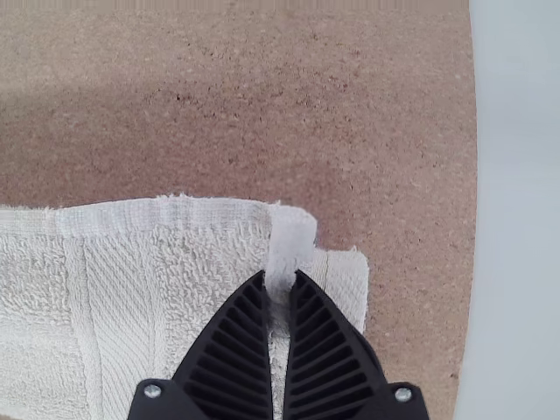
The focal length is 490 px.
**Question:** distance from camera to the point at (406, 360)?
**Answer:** Roughly 7.2 inches.

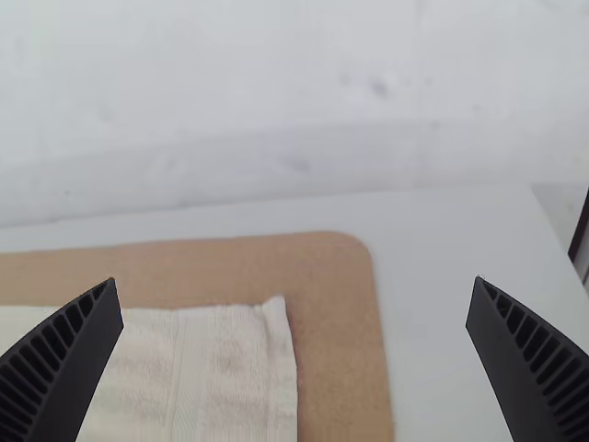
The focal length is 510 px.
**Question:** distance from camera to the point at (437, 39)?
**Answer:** Roughly 24.4 inches.

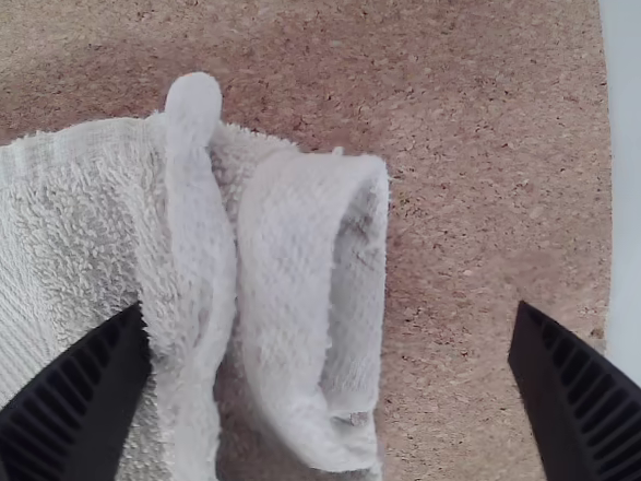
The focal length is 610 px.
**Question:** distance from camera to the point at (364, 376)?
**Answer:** Roughly 4.7 inches.

